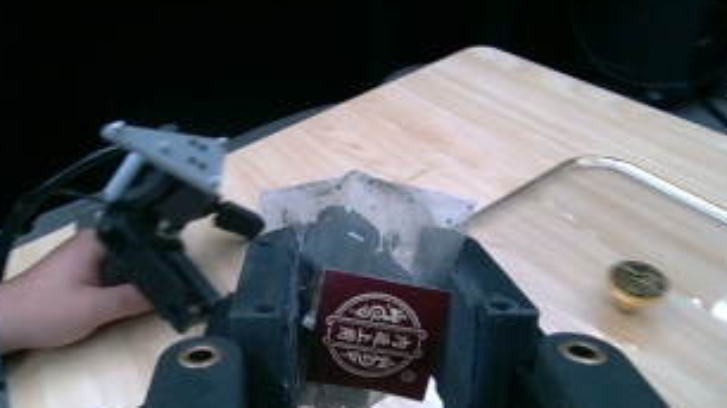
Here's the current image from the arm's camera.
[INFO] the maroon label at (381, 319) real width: 2.1 cm
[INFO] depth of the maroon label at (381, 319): 8.7 cm
